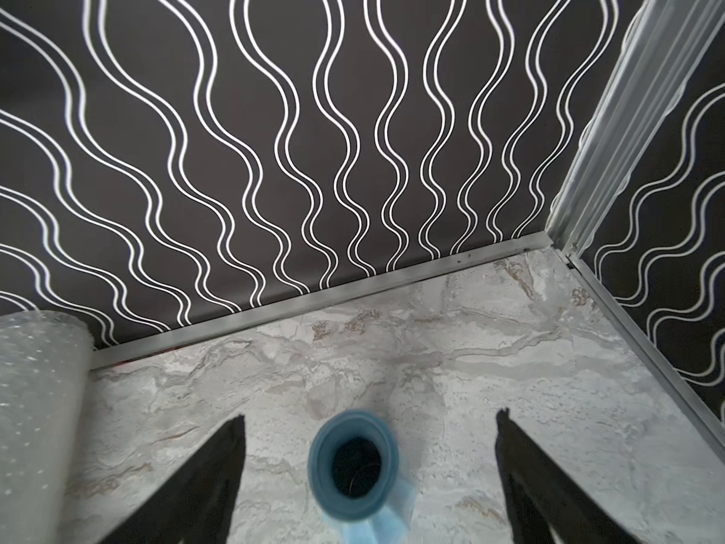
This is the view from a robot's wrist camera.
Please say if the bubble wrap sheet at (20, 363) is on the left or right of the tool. Left
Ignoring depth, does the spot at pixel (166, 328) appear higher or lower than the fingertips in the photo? Higher
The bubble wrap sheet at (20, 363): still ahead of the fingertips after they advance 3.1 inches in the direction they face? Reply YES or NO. YES
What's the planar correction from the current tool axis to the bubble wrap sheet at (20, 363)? Left: 11.1 inches / down: 3.2 inches
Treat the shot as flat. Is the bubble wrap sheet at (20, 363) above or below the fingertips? Above
